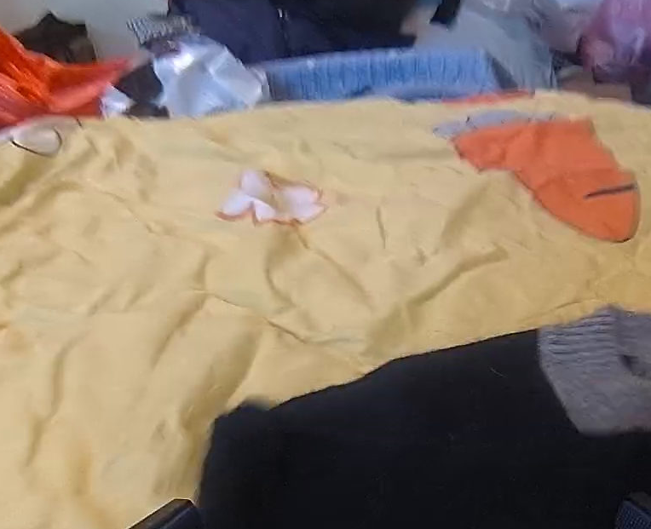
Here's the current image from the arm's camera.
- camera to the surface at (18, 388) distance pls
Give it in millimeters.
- 231mm
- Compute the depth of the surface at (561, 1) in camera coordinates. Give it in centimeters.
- 183cm
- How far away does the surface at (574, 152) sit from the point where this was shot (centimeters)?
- 35cm
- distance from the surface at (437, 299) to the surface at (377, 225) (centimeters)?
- 7cm
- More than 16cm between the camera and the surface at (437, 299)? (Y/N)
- Y
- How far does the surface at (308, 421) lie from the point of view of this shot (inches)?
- 7in
